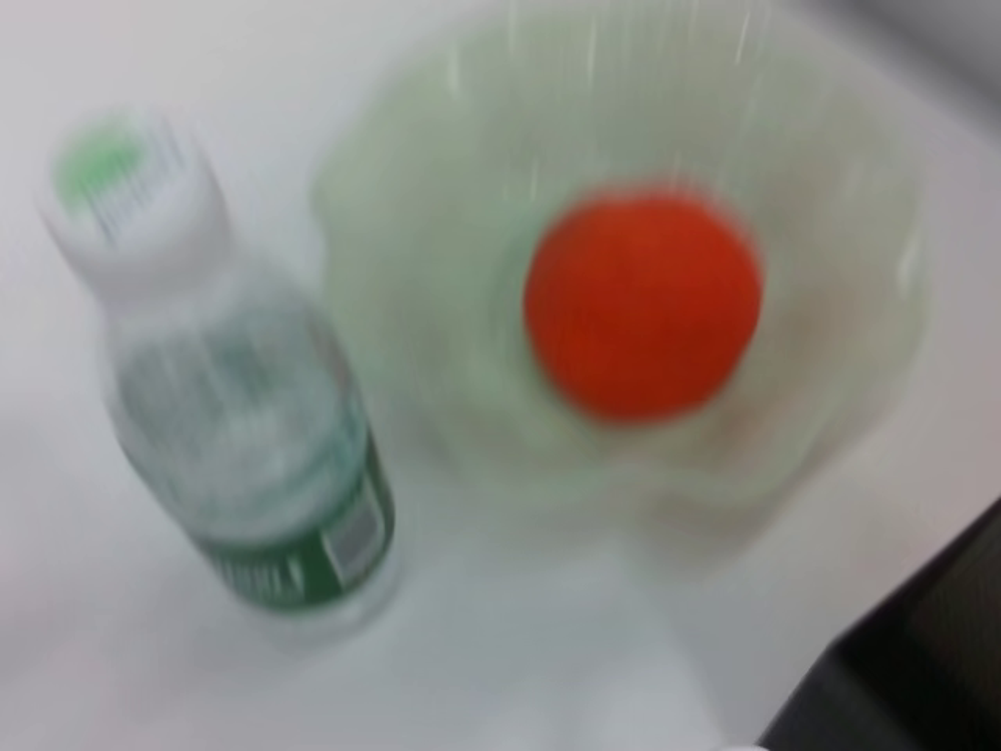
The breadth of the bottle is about 5.5cm.
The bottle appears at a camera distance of 22.4cm.
